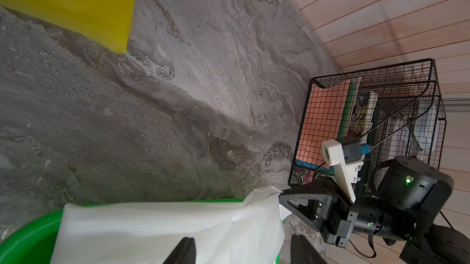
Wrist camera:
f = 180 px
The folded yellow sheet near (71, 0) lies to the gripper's left.
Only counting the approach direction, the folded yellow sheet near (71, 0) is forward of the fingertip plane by 18.3 centimeters.
